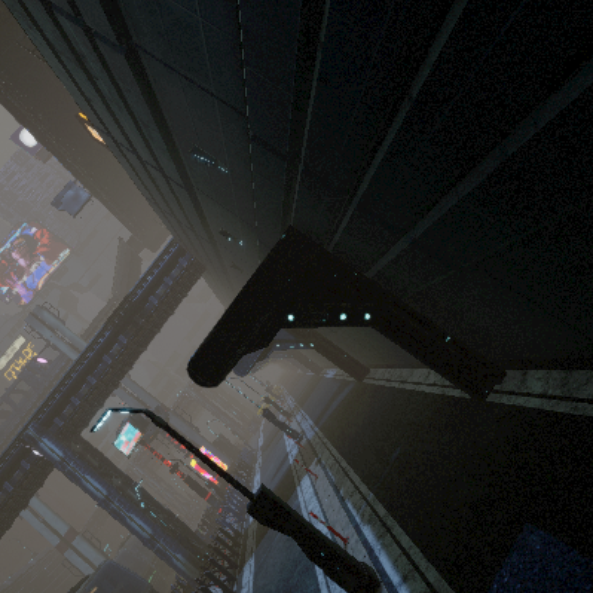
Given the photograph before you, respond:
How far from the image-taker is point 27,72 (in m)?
23.3

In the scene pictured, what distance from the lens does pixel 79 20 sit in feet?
23.2

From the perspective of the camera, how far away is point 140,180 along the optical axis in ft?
53.4

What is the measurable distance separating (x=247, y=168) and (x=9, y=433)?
50220mm

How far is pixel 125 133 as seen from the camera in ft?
38.5

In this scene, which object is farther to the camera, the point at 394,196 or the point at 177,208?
the point at 177,208

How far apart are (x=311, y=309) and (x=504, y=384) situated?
3732 mm

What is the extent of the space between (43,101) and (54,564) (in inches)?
2415

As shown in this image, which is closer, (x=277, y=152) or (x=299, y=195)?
(x=277, y=152)

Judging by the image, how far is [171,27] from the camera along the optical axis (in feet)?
19.2

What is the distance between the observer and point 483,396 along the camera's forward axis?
960cm

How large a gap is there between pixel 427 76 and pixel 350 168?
2.22 m

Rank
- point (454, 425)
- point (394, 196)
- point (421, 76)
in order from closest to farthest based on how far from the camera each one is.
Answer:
point (421, 76)
point (394, 196)
point (454, 425)

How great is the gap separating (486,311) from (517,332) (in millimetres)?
561

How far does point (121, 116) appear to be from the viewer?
407 inches

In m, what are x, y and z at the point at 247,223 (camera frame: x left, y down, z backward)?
(1.38, -2.06, -12.91)

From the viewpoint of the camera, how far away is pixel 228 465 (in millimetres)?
47348

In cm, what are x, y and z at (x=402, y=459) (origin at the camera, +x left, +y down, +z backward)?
(-233, 364, -1151)

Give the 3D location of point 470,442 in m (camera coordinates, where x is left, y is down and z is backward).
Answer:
(-3.03, 2.52, -9.09)

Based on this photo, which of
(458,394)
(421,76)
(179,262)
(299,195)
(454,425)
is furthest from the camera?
(179,262)

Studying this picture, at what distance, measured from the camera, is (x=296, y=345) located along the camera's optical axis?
21.6 m

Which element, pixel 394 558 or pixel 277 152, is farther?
pixel 394 558

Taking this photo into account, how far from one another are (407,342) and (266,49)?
6.48 meters
